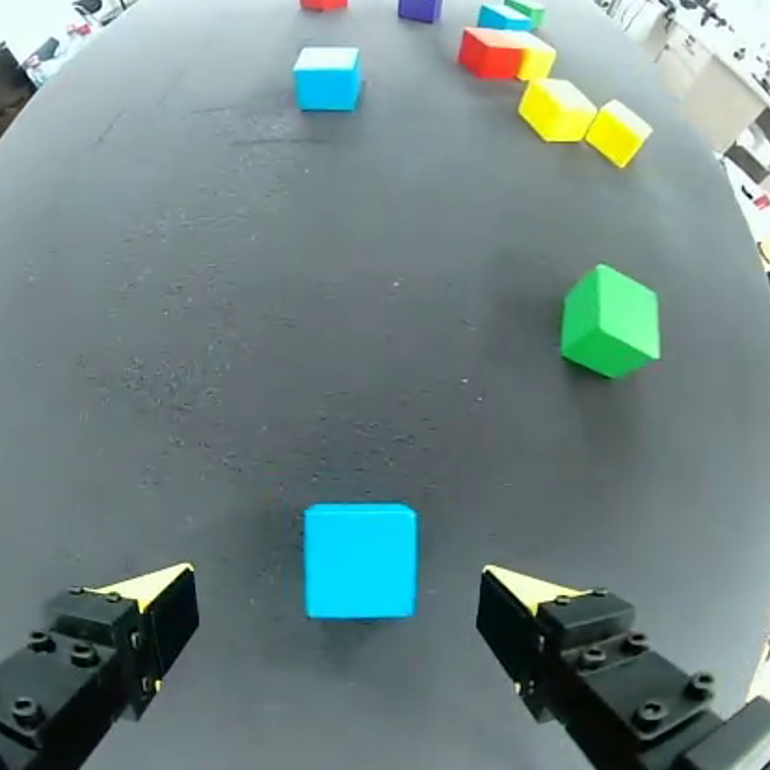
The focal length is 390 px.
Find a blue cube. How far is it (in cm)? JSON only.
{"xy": [361, 545], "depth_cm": 10.3}
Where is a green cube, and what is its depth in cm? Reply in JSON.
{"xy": [609, 317], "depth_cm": 11.1}
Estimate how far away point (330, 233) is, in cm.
14.9
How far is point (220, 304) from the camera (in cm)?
14.7
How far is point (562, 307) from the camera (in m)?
0.141
